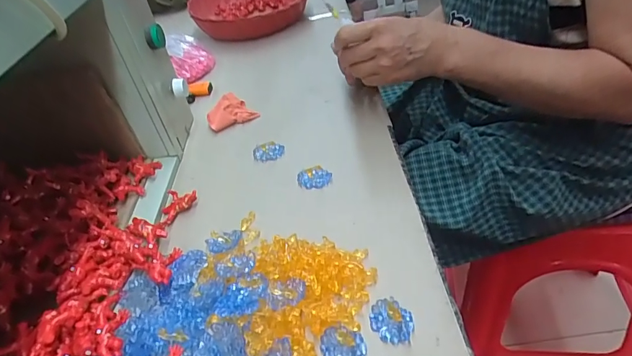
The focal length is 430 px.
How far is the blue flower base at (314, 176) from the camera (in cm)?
49.3
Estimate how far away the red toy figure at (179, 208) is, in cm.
48.6
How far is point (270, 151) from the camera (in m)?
0.534
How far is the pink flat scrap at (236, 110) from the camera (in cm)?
62.5
